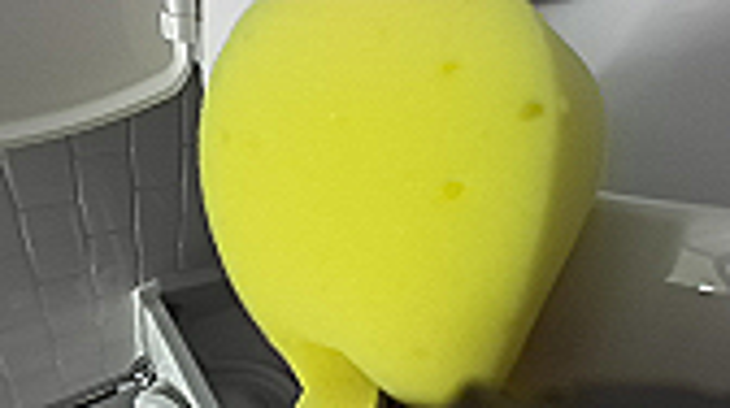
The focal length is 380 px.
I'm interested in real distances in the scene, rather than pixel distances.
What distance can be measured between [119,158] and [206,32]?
428 mm

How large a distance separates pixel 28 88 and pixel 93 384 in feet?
2.656

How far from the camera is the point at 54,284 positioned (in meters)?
0.647

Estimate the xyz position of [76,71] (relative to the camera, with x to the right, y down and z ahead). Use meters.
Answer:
(-0.196, -0.096, 0.265)

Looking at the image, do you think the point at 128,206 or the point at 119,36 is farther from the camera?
the point at 128,206

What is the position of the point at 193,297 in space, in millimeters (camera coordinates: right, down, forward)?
(-355, 198, 832)

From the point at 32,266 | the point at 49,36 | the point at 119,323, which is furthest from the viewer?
the point at 119,323

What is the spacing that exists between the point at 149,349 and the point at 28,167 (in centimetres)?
43.6

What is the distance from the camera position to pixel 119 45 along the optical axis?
0.272 metres

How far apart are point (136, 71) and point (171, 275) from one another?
0.615m

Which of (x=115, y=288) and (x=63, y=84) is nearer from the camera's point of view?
(x=63, y=84)

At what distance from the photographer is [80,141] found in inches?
21.84

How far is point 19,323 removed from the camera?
0.646 m

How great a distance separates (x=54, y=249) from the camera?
0.615m

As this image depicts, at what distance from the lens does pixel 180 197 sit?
2.352 ft

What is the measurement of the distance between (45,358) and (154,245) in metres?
0.292

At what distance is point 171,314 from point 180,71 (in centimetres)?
66.9

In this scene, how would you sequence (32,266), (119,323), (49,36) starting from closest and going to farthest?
(49,36) → (32,266) → (119,323)

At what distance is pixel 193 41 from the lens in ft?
0.921

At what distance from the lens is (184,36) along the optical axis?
0.279 meters

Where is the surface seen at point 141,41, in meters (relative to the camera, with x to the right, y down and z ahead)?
(-0.158, -0.123, 0.278)

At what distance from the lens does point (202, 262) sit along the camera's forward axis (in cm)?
83.9

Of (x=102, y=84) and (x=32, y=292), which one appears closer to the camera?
(x=102, y=84)
